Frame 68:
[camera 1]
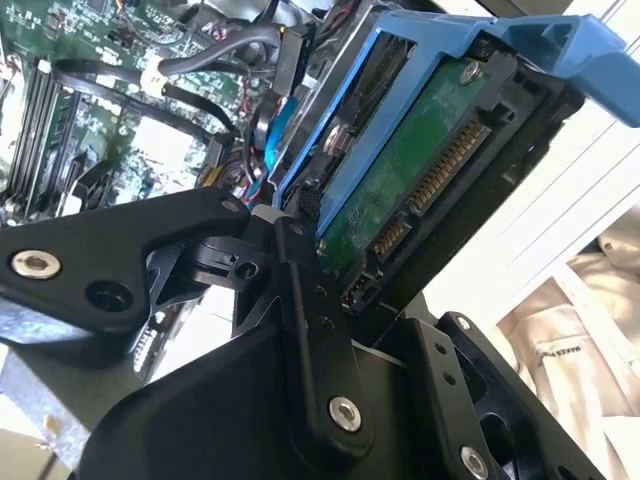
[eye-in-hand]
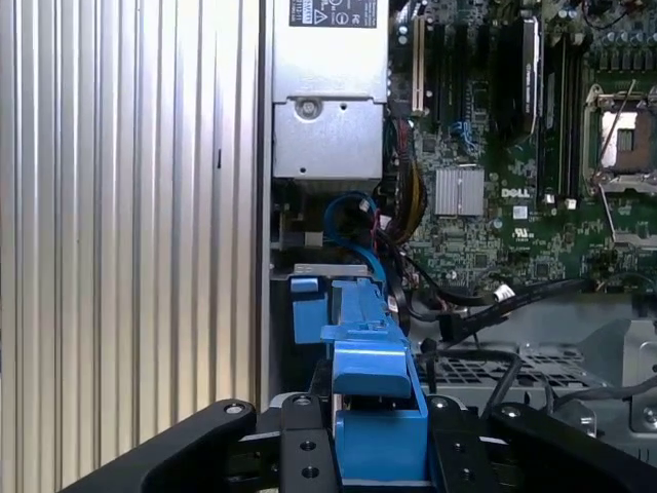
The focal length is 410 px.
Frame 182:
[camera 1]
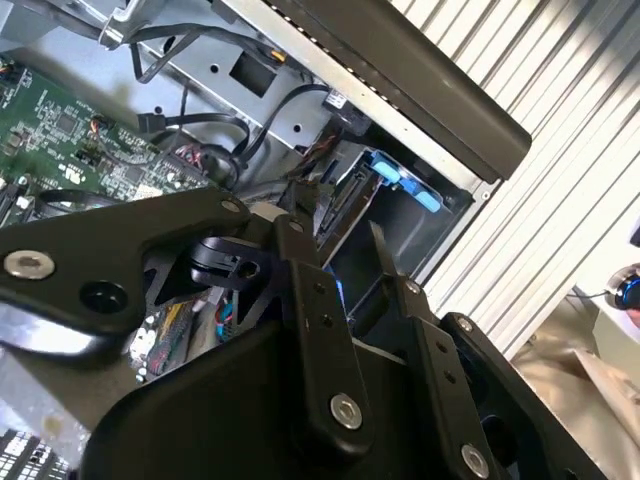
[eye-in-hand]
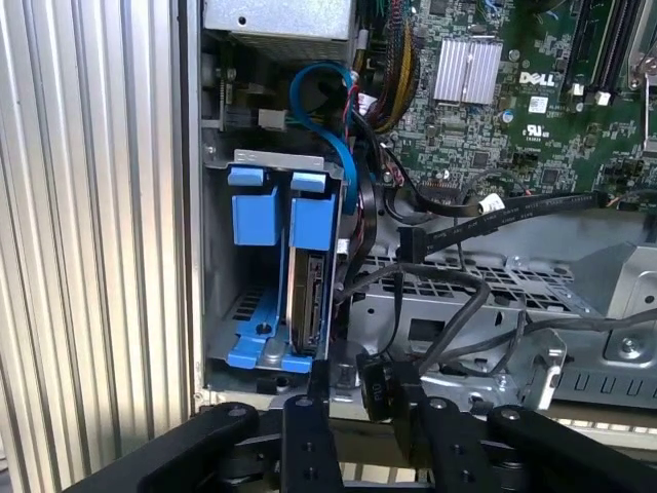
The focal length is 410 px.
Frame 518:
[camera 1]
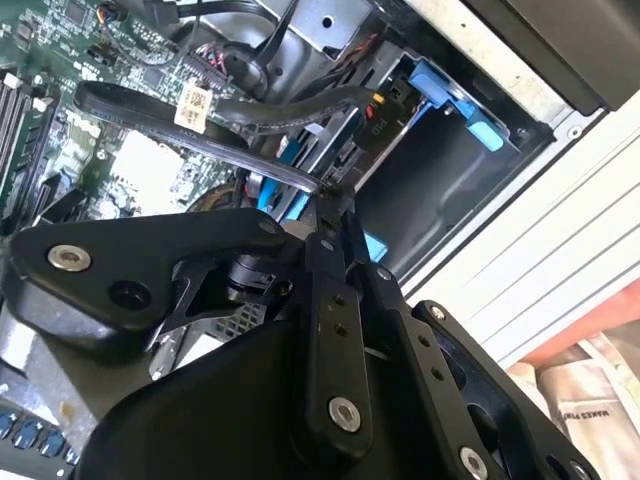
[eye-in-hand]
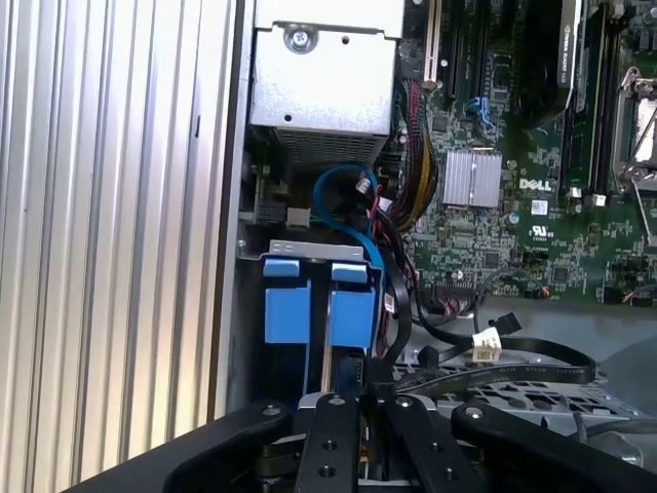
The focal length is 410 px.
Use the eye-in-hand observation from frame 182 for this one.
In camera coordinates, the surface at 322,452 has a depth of 0.085 meters.
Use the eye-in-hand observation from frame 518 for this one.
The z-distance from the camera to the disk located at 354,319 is 0.192 meters.
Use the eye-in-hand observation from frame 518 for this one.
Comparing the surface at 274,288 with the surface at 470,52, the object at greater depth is the surface at 470,52.
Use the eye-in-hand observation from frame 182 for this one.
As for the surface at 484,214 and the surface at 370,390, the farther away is the surface at 484,214.
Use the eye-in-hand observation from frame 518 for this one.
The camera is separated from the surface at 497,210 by 0.326 meters.
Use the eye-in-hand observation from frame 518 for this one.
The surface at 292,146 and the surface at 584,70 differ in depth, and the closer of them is the surface at 292,146.
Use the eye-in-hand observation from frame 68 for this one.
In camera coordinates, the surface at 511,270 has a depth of 0.378 meters.
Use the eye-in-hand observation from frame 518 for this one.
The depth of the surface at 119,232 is 0.344 meters.
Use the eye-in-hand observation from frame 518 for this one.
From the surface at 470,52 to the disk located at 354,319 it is 0.252 meters.
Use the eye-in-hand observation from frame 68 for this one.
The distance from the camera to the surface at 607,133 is 0.370 meters.
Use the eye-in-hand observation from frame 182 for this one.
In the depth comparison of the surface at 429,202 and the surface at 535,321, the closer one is the surface at 535,321.
